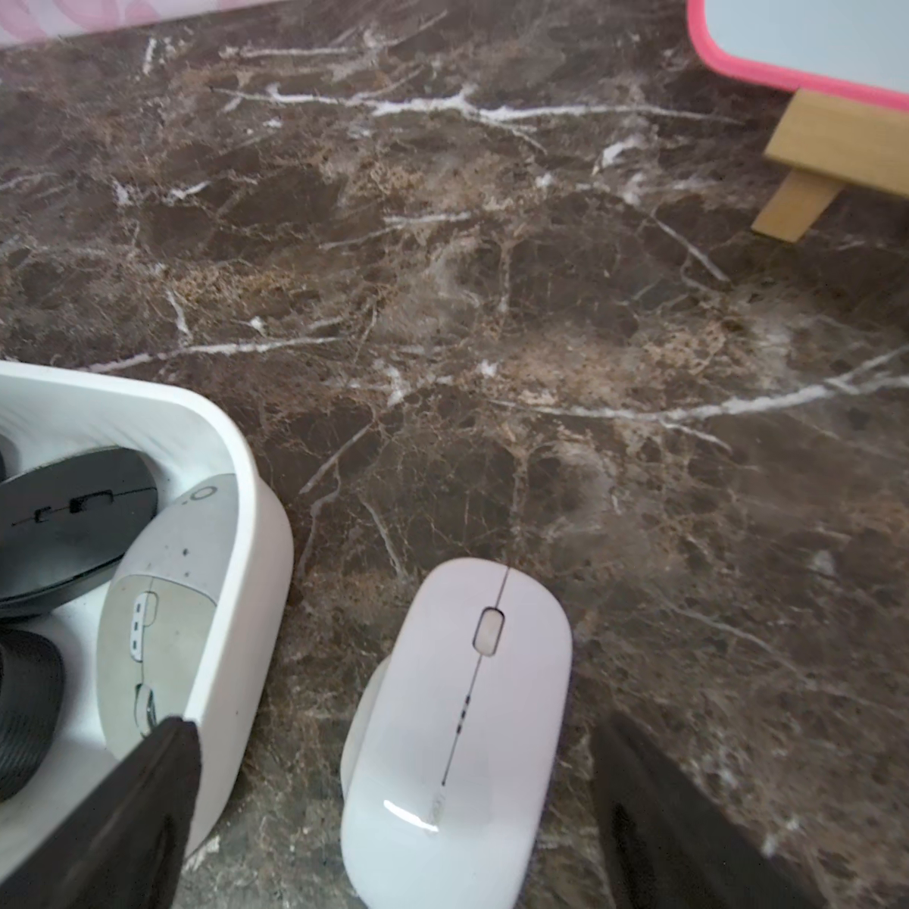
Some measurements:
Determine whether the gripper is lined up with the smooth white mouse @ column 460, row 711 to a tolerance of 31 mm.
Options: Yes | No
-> No
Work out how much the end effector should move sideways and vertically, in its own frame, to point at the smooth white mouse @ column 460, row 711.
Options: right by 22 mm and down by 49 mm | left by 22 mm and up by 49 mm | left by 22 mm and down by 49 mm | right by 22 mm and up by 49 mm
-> right by 22 mm and down by 49 mm
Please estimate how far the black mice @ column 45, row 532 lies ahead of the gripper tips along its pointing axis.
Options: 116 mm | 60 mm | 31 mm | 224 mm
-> 116 mm
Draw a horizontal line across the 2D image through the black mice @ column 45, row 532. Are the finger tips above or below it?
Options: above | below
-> below
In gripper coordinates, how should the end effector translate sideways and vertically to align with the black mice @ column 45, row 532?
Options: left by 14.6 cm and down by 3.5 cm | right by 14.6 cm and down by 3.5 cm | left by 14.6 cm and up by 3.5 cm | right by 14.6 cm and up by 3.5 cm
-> left by 14.6 cm and down by 3.5 cm
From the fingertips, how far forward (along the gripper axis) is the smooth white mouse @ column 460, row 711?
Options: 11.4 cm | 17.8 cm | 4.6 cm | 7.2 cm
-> 4.6 cm
